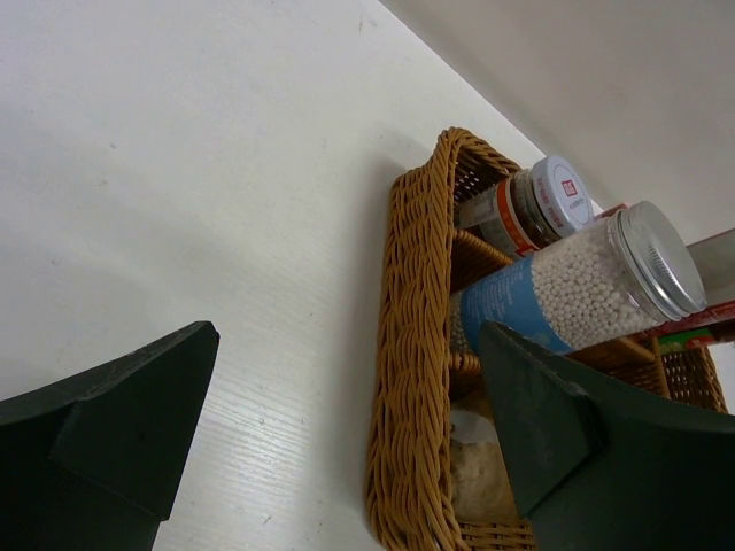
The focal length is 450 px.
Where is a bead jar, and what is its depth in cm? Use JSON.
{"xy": [597, 281], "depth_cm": 21.0}
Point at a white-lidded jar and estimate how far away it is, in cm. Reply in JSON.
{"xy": [542, 204], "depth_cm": 28.9}
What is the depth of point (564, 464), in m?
0.088
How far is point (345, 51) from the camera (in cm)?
39.2
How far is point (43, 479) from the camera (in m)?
0.071
